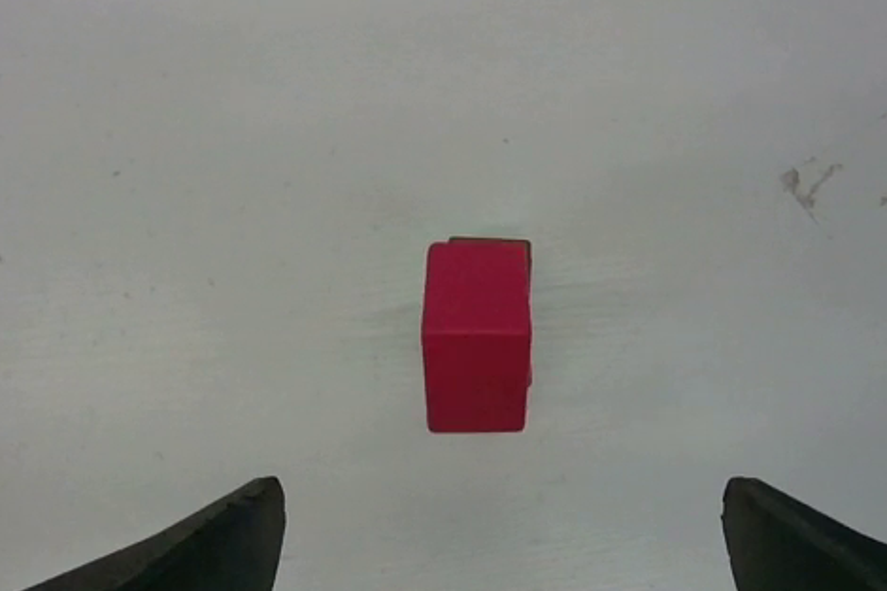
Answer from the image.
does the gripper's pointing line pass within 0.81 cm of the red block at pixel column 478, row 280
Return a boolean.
false
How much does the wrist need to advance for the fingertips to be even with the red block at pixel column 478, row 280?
about 8 cm
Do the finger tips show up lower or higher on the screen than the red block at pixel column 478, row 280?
lower
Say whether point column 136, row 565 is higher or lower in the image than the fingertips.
lower
